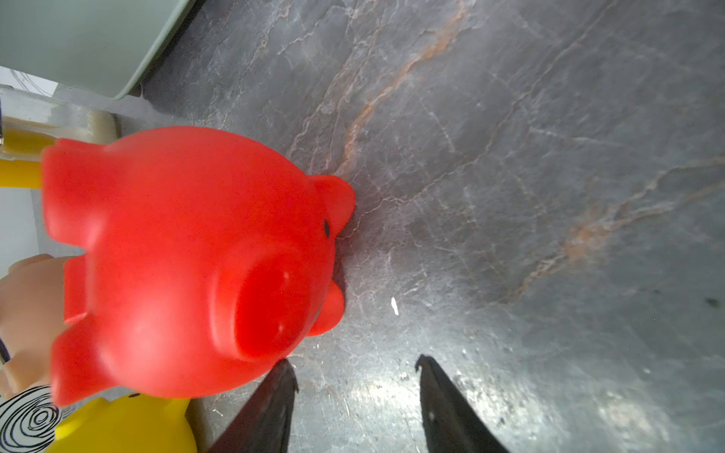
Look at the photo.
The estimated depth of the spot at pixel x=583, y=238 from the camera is 96 mm.
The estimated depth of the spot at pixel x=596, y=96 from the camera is 92 mm.
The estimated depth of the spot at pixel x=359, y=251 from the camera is 145 mm.
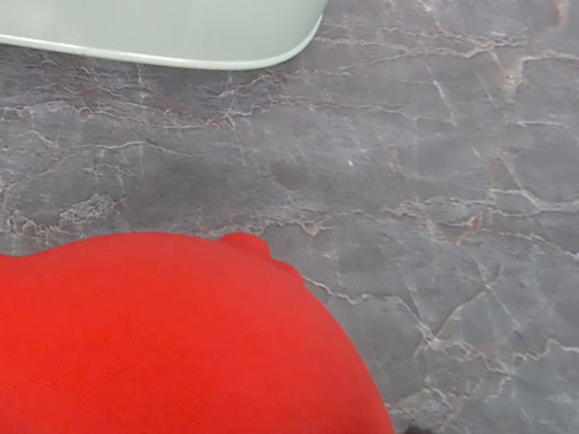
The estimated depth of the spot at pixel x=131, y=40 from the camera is 199 mm.
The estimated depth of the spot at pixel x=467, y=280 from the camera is 244 mm.
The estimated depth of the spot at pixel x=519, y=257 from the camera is 257 mm.
